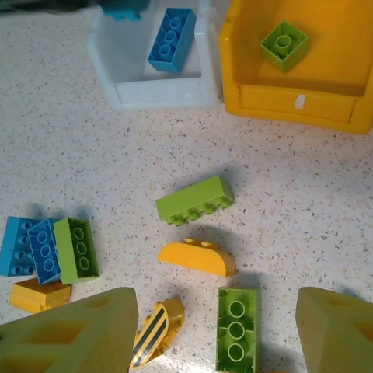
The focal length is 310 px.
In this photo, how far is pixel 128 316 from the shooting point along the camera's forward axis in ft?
0.283

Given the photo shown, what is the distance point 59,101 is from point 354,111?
0.350 meters

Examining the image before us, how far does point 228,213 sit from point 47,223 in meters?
0.201

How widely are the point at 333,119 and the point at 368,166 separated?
0.052 meters

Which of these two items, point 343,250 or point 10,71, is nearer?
point 343,250

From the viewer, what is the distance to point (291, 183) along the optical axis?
0.860ft

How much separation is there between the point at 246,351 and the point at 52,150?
0.318 meters

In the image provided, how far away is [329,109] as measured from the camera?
8.84 inches

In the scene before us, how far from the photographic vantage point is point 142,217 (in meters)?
0.317

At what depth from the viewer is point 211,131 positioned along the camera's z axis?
12.05 inches

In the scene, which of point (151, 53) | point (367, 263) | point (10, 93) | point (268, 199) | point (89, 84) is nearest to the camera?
point (367, 263)

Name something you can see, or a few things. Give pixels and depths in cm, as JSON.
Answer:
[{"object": "green lego", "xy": [284, 45], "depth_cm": 27.6}]

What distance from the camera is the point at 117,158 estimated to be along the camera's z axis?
0.347 m

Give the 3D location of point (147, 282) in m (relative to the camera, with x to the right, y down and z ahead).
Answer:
(-0.038, 0.094, 0.299)

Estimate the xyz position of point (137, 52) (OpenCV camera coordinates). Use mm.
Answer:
(-54, -149, 344)

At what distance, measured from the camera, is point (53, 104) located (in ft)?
1.342

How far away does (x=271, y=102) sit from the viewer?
0.805 feet

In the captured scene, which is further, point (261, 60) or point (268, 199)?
point (261, 60)
